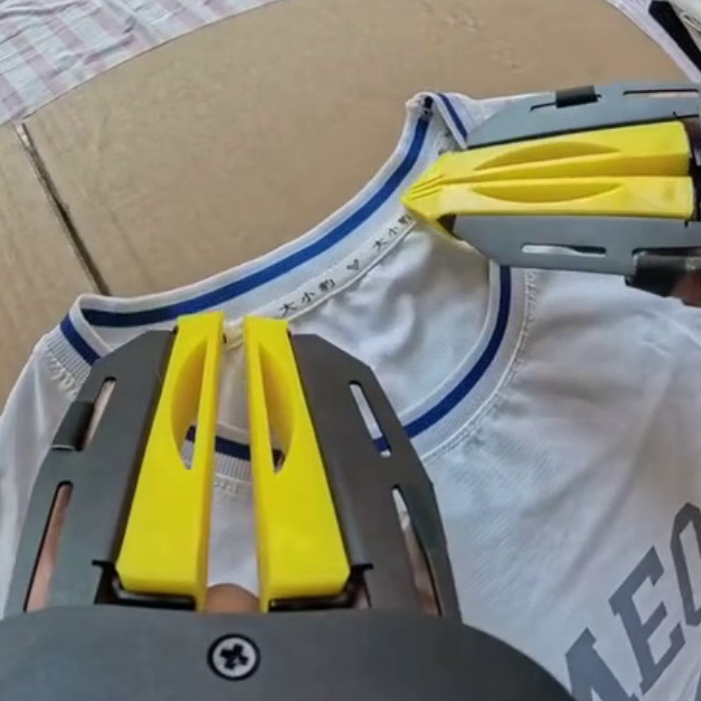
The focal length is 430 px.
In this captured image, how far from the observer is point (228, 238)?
0.25 metres

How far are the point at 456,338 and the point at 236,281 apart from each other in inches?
5.40

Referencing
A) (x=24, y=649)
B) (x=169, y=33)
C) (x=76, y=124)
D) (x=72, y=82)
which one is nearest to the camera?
(x=24, y=649)

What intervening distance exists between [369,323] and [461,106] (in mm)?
189

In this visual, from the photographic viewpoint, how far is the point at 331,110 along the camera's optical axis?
293 mm

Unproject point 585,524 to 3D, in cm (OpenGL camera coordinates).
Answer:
(15.9, -11.1, -26.0)

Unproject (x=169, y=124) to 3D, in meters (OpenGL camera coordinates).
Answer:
(-0.119, 0.160, -0.261)

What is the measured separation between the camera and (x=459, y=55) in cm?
34.6

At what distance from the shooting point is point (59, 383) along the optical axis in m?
0.20

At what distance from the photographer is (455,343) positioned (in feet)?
0.88

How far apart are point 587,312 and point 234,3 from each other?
43.0cm

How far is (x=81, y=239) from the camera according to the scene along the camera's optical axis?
0.23 meters

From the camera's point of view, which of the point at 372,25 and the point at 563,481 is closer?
the point at 563,481

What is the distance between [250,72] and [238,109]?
4.3cm

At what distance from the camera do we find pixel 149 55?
0.895ft

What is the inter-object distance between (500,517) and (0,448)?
29.2cm

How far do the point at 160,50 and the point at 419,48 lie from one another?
225 mm

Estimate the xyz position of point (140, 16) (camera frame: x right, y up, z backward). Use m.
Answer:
(-0.193, 0.346, -0.327)

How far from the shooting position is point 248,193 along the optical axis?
0.856 ft

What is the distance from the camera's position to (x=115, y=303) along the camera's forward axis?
21.2 cm

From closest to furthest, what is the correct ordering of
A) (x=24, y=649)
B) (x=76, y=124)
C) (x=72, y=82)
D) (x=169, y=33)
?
(x=24, y=649) → (x=76, y=124) → (x=72, y=82) → (x=169, y=33)

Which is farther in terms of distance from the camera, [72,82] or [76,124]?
[72,82]

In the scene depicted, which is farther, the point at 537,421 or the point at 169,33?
the point at 169,33
